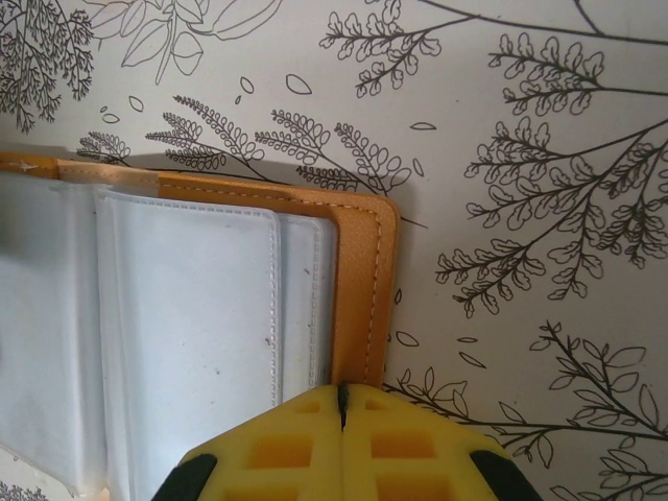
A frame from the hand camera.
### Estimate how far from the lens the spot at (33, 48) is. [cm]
11.7

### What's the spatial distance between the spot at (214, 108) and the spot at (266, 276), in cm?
4.3

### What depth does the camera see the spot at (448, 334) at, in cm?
8.6

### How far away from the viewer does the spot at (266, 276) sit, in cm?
8.9

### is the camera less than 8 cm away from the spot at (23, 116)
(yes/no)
No.

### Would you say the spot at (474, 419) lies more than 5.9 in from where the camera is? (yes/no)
No.

